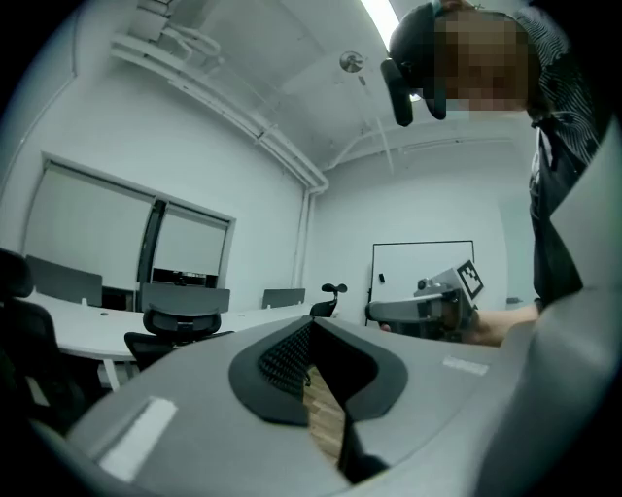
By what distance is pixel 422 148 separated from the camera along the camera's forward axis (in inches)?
67.74

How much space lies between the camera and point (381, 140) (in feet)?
6.93

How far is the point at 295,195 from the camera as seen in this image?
2.52m

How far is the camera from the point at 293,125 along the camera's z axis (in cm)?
207.0

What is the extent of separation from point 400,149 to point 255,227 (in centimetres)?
245.0

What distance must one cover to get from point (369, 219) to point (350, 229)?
352 millimetres

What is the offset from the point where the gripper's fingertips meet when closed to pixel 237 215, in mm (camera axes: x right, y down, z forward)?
(-872, -406, 1497)

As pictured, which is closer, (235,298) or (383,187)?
(235,298)

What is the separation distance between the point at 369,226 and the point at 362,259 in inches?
21.07

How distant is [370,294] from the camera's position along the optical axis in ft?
5.72

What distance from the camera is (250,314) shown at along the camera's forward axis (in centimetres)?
144.0

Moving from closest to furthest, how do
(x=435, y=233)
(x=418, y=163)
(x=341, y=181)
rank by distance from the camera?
(x=435, y=233)
(x=418, y=163)
(x=341, y=181)

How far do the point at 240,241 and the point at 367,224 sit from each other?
73.20 inches

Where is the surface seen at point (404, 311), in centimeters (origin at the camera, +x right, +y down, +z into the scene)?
(11.3, 7.9, 15.0)

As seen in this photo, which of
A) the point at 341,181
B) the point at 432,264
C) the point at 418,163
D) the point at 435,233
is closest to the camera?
the point at 432,264

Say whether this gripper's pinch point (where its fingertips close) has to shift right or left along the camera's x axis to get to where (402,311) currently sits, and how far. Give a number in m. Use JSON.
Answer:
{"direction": "right", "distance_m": 0.102}

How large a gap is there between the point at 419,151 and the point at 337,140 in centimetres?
151.3

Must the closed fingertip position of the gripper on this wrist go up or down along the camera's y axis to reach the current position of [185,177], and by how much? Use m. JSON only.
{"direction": "up", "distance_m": 0.730}

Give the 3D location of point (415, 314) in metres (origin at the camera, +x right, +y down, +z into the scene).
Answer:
(0.125, 0.082, 0.144)

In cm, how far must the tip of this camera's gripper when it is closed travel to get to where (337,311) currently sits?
225.7

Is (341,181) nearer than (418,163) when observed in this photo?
No

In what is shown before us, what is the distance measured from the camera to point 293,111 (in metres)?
1.81

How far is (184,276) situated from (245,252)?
2.523ft

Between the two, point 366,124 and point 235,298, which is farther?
point 366,124

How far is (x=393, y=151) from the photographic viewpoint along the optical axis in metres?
2.26

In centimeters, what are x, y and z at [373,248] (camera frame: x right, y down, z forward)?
(84.1, 4.3, 186.9)

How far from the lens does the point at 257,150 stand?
182.2cm
